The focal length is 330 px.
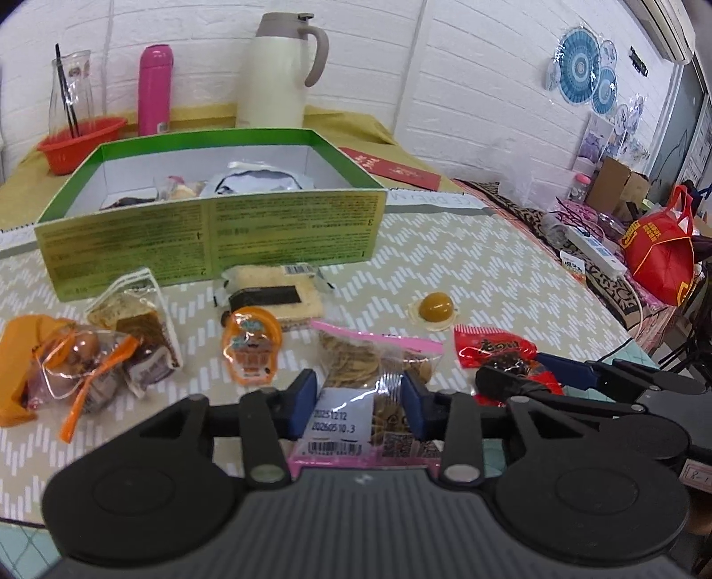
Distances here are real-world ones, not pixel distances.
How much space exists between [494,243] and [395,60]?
55.0cm

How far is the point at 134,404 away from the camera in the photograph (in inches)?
5.84

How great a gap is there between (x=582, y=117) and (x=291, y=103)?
1.147 meters

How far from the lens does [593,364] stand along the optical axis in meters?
0.193

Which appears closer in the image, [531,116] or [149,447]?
[149,447]

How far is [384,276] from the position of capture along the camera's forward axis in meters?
0.292

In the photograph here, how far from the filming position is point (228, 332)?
18.6 centimetres

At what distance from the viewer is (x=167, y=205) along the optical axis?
0.186 meters

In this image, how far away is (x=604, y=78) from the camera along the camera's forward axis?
863 mm

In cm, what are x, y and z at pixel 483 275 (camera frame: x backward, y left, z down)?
(-33.3, -12.2, -2.2)

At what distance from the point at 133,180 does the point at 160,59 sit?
11.04 inches

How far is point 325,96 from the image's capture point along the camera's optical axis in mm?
644

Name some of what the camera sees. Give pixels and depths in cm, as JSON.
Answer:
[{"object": "box", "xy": [214, 232], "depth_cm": 21.7}]

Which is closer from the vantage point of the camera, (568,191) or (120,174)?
(120,174)

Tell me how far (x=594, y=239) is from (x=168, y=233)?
0.926 metres

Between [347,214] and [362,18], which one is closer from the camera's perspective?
[347,214]

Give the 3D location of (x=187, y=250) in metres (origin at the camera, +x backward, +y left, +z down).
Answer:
(-0.216, 0.131, -0.033)

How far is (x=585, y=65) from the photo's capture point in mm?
800
